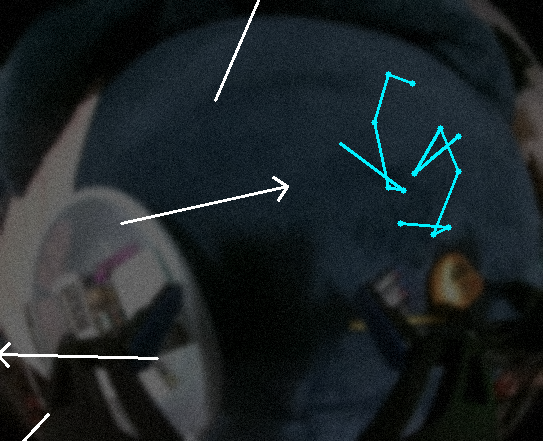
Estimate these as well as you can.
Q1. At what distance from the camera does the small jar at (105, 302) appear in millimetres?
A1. 144 mm

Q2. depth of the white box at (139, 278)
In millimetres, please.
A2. 158 mm

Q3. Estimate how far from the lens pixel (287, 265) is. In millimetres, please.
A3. 183 mm

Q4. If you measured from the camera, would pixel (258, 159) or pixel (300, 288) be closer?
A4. Pixel (300, 288)

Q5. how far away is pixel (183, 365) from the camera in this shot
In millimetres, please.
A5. 152 mm

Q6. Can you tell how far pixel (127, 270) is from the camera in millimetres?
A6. 159 mm

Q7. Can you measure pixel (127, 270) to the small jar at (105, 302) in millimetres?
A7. 43 mm

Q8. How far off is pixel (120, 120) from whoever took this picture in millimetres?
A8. 234 mm

